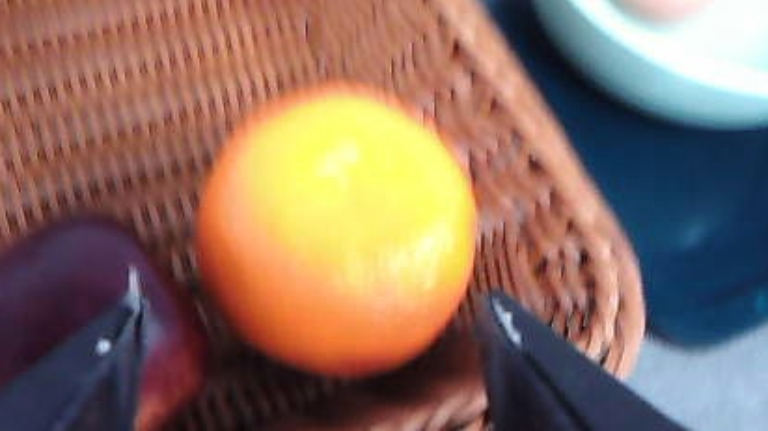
<question>If the image were flipped left-to-right, on which side of the orange seen at (336, 219) would the dark red fruit seen at (41, 290) be, left or right? Format: JSON</question>
<answer>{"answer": "right"}</answer>
<question>From the camera's spot, on which side of the dark red fruit seen at (41, 290) should I tell someone to look for the orange seen at (336, 219), right or left? Format: JSON</question>
<answer>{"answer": "right"}</answer>
